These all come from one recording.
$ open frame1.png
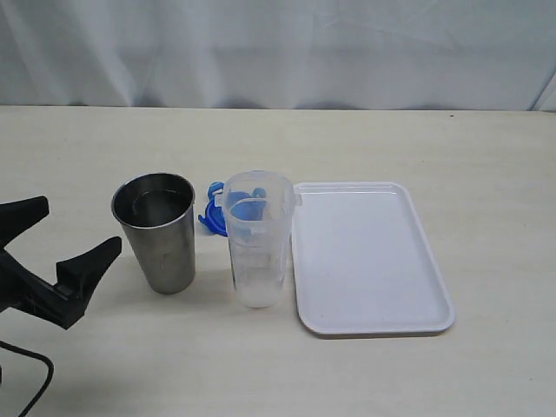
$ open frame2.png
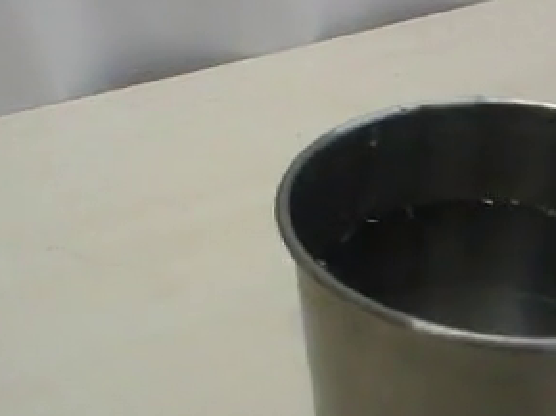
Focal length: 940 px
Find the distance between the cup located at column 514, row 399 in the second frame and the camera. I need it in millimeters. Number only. 149
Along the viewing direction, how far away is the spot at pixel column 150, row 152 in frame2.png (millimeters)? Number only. 508
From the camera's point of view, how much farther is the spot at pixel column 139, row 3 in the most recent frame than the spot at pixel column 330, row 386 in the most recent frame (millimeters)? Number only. 394
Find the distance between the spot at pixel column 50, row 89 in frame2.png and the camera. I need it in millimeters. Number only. 570
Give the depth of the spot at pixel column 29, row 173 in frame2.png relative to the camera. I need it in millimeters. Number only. 495
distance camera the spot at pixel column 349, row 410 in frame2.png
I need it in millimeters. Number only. 172
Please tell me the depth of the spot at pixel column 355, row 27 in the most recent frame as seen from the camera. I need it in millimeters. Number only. 645
